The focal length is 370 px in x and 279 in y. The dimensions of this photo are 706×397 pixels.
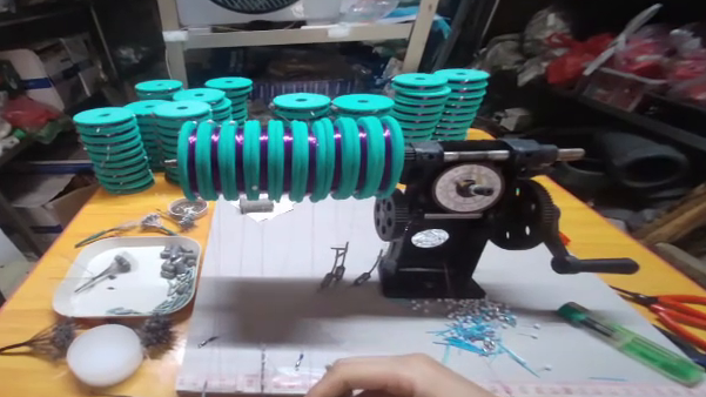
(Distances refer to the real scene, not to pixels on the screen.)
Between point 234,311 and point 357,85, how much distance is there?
897 millimetres

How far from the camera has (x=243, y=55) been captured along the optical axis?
996mm

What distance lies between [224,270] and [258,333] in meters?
0.14

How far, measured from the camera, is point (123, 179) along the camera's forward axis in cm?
46.7

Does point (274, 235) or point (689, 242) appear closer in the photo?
point (274, 235)

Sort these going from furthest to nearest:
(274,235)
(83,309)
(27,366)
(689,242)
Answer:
(689,242), (274,235), (83,309), (27,366)

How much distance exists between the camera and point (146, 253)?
37.3 cm

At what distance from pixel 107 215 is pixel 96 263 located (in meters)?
0.12

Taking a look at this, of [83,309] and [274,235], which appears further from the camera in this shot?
[274,235]

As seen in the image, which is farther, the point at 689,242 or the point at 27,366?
the point at 689,242

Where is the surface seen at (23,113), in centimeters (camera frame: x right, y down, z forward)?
(-99.1, -35.9, 93.6)

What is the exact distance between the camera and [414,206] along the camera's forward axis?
32.7cm

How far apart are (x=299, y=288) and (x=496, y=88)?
1957 millimetres

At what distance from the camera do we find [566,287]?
41.7cm

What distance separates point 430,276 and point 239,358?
0.648ft

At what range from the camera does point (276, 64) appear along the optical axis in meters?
0.99

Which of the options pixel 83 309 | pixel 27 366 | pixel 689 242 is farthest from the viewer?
pixel 689 242

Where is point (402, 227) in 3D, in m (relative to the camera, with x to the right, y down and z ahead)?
(0.035, 0.030, 0.313)

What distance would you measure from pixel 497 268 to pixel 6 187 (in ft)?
4.72

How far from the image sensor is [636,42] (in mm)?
1418

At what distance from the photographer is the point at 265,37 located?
2.277ft

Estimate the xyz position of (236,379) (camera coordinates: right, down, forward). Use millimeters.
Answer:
(-83, 178, 256)

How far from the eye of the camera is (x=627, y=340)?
36.2 cm
